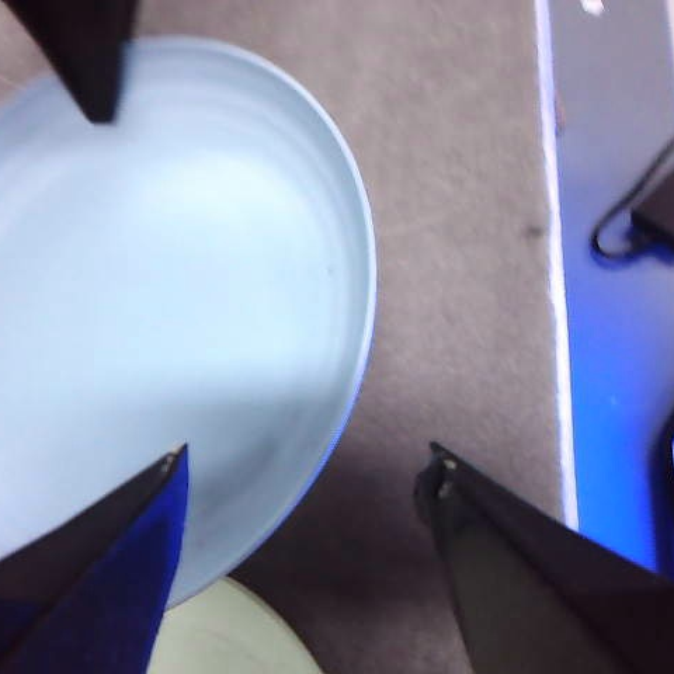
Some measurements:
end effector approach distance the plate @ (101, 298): 118 millimeters.
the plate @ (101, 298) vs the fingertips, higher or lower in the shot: Higher.
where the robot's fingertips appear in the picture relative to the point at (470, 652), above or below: Above.
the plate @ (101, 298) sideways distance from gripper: Left by 76 millimeters.
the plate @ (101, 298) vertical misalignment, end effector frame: Up by 3 millimeters.
